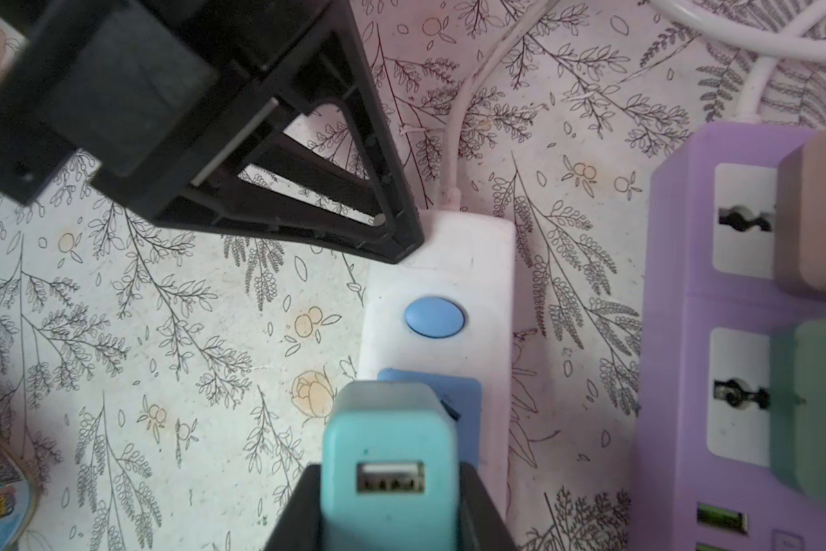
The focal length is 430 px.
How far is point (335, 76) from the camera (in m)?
0.096
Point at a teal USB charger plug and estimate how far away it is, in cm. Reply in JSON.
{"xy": [389, 456], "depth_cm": 8.0}
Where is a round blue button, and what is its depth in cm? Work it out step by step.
Location: (434, 314)
Endpoints: (404, 317), (465, 317)
Size in pixels = 465 - 404 = 61 px
Actual size ≈ 2.0 cm
Distance from the camera = focal length · actual size / size in pixels = 430 · 2.0 / 61 = 14.1 cm
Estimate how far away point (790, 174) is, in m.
0.128
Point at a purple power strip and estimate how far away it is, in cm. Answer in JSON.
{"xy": [675, 404], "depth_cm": 12.8}
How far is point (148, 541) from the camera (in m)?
0.173
